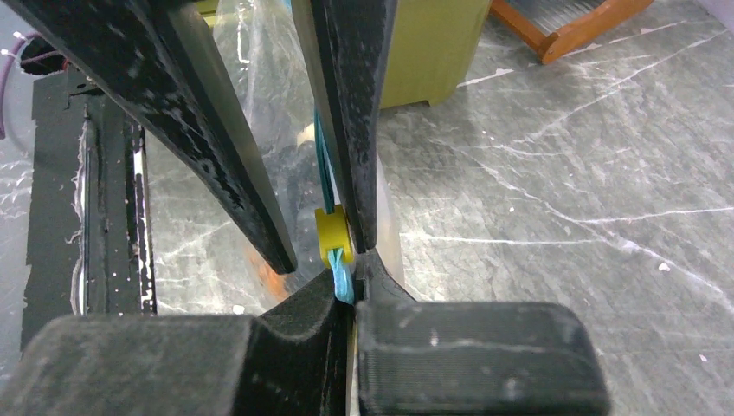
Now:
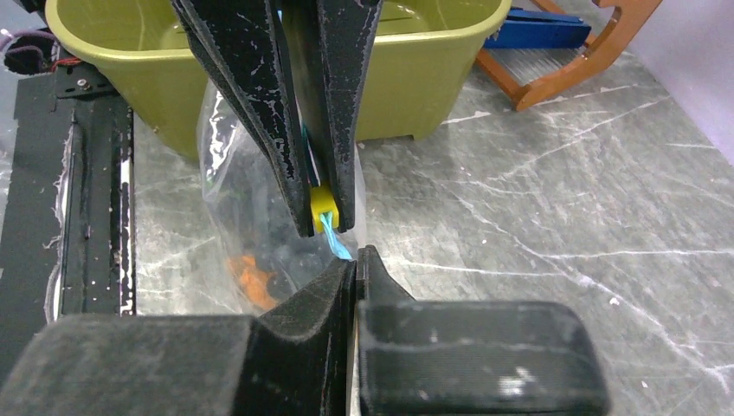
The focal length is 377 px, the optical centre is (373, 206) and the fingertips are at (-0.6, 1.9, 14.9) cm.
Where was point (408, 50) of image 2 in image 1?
[417, 5]
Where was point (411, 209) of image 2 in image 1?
[430, 180]
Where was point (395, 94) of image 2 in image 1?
[403, 55]
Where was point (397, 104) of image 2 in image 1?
[406, 67]
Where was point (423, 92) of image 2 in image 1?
[433, 50]
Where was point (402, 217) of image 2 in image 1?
[420, 189]
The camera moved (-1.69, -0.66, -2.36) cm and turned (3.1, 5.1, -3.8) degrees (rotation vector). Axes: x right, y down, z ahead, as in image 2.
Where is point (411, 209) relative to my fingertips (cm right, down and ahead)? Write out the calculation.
Match in image 1: (430, 180)
Lens distortion: small
Without the rotation = (430, 180) rotated by (-3.1, -5.1, 3.8) degrees = (397, 203)
Parallax in x = 397 - 411 = -14 px
Pixels from centre = 397 - 373 = 24 px
Depth = (focal length * move right - pixels from centre * move ahead) / parallax = (377 * (-1.69) - 24 * (-2.36)) / (-14) = (-637.13 - (-56.64)) / (-14) = -580.49 / (-14) = 41.5 cm
Right of the camera = (x - centre x) * depth / focal length = (411 - 373) * 41.5 / 377 = 4.2 cm
Down from the camera = (y - centre y) * depth / focal length = (209 - 206) * 41.5 / 377 = 0.3 cm
From the fingertips = (right, down, depth) - fingertips = (4.2, 0.3, 41.5) - (-0.6, 1.9, 14.9) = (4.8, -1.6, 26.6) cm
If I closed now, would that point be between the fingertips? no
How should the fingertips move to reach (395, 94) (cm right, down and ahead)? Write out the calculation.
Match in image 1: (403, 55)
Lens distortion: small
Without the rotation = (403, 55) rotated by (-3.1, -5.1, 3.8) degrees = (378, 80)
Parallax in x = 378 - 395 = -17 px
Pixels from centre = 378 - 373 = 5 px
Depth = (focal length * move right - pixels from centre * move ahead) / parallax = (377 * (-1.69) - 5 * (-2.36)) / (-17) = (-637.13 - (-11.8)) / (-17) = -625.33 / (-17) = 36.8 cm
Right of the camera = (x - centre x) * depth / focal length = (395 - 373) * 36.8 / 377 = 2.1 cm
Down from the camera = (y - centre y) * depth / focal length = (94 - 206) * 36.8 / 377 = -10.9 cm
From the fingertips = (right, down, depth) - fingertips = (2.1, -10.9, 36.8) - (-0.6, 1.9, 14.9) = (2.7, -12.8, 21.9) cm
If I closed now, would that point be between the fingertips? no
